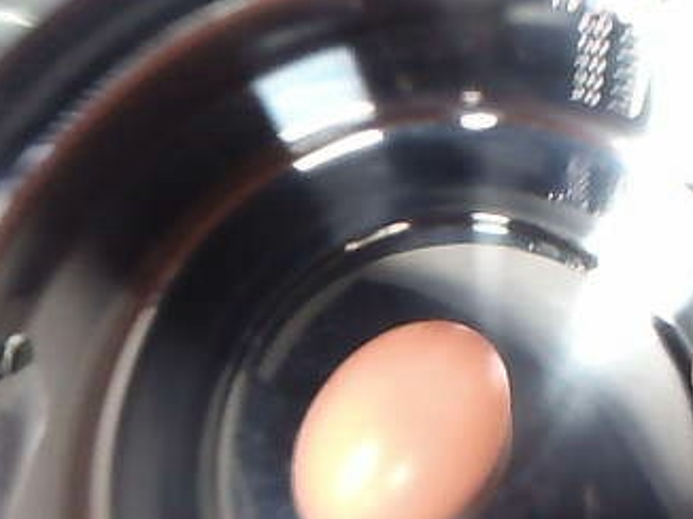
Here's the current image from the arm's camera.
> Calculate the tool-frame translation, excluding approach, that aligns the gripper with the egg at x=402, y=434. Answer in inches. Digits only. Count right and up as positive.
(0.2, -2.1)
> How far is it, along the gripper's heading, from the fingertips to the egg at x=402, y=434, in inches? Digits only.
2.3
